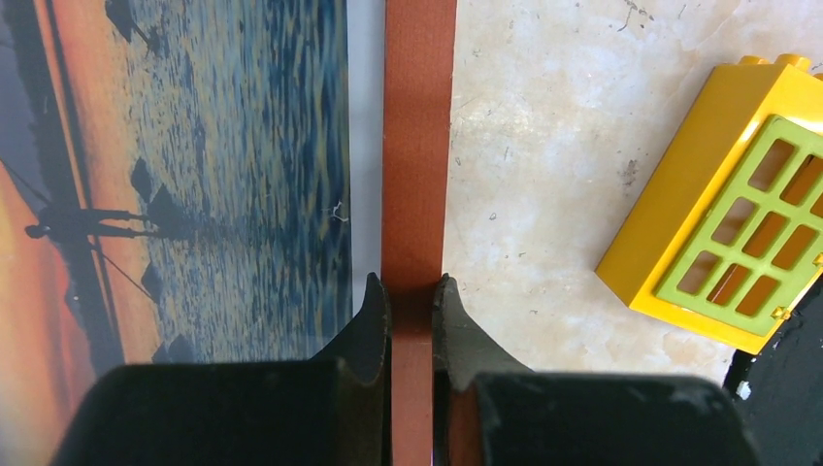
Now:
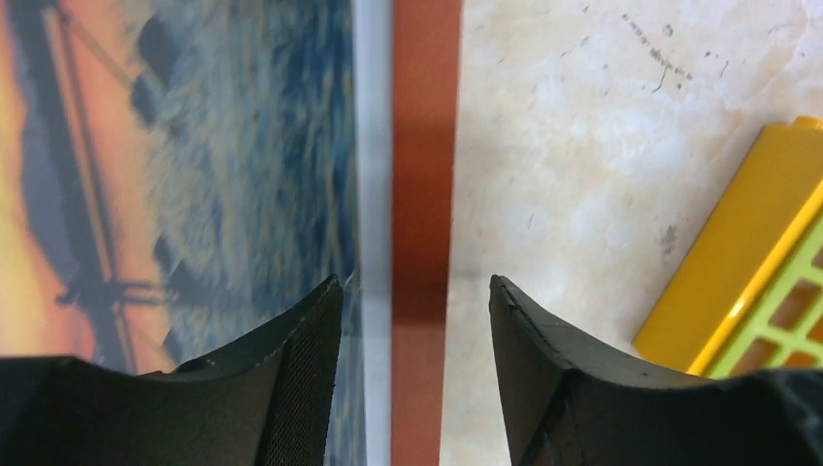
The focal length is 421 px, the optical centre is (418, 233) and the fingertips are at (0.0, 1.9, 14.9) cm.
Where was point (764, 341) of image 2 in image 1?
[707, 255]
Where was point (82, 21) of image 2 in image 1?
out of view
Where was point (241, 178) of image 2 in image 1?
[225, 93]
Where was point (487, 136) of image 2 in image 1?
[467, 68]
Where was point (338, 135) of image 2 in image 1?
[326, 51]
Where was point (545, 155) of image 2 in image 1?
[521, 88]
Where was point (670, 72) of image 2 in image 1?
[634, 12]
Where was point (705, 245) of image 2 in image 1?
[661, 177]
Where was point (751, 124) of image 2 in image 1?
[704, 65]
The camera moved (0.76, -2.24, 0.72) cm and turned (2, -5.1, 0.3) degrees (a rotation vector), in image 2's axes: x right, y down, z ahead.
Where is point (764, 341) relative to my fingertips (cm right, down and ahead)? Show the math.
Match in image 1: (707, 255)
Lens distortion: small
With the camera's turn undone = (707, 255) rotated by (-2, 5.1, -0.3) degrees = (767, 270)
Shift in y = 270 - 341 = -71 px
Pixels from centre = 270 - 233 = 37 px
Depth = (focal length · move down - pixels from centre · move ahead) / shift = (421 · (-2.24) - 37 · 0.72) / (-71) = (-943.04 - 26.64) / (-71) = -969.68 / (-71) = 13.7 cm
Right of the camera ≈ 11.4 cm
Down from the camera ≈ 3.6 cm
Offset = (right, down, depth) - fingertips = (11.4, 3.6, 13.7) - (0.0, 1.9, 14.9) = (11.4, 1.7, -1.2) cm
Between the fingers? no
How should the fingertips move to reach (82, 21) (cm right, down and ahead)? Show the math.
Match in image 1: out of view, so can't triangulate
Estimated depth ≈ 13.5 cm
Right of the camera ≈ -10.9 cm
Down from the camera ≈ -6.9 cm
Offset = (right, down, depth) - fingertips = (-10.9, -6.9, 13.5) - (0.0, 1.9, 14.9) = (-10.9, -8.8, -1.4) cm
Between the fingers? no
